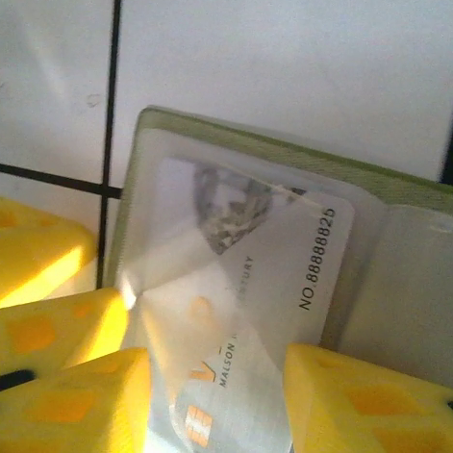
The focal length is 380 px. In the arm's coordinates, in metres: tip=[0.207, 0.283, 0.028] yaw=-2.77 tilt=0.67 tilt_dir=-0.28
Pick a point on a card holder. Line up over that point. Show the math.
Card holder: at (440, 299)
Spot straight below the gripper: (235, 352)
Error right in the picture ~ 0.046 m
Error up in the picture ~ 0.020 m
Picture right, in the arm's axes = (cos(yaw), sin(yaw)) = (cos(-2.77), sin(-2.77)) = (-0.932, -0.363)
Picture up, in the arm's axes = (-sin(yaw), cos(yaw)) = (0.363, -0.932)
Move = error right * picture right + error up * picture up = 0.046 * (-0.932, -0.363) + 0.020 * (0.363, -0.932) = (-0.036, -0.035) m
New position = tip + move = (0.207, 0.283) + (-0.036, -0.035) = (0.171, 0.248) m
Distance to move = sqrt((-0.036)**2 + (-0.035)**2) = 0.050 m
Already lined up (within 0.02 m)? 0.050 >= 0.02, so no
